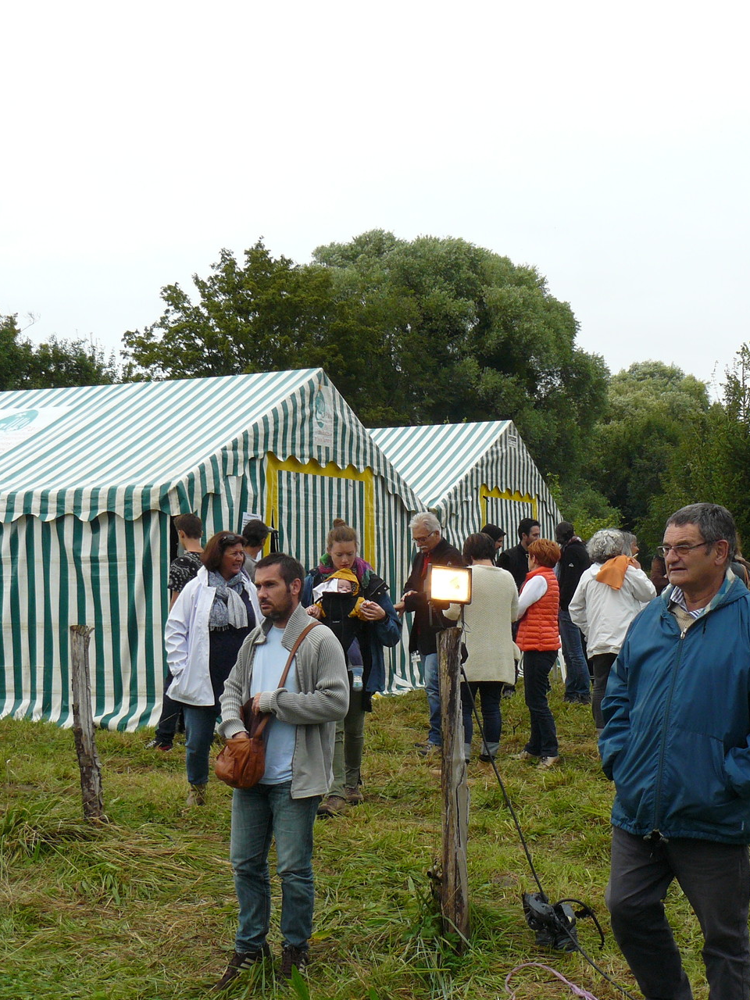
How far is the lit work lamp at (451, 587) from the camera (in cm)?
439.1
